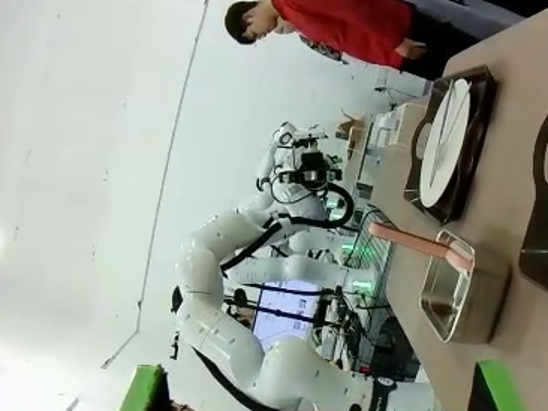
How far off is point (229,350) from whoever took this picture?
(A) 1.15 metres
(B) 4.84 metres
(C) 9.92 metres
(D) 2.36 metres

(A)

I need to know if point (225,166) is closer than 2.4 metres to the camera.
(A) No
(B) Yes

(A)

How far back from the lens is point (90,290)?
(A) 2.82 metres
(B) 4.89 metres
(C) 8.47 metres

(B)

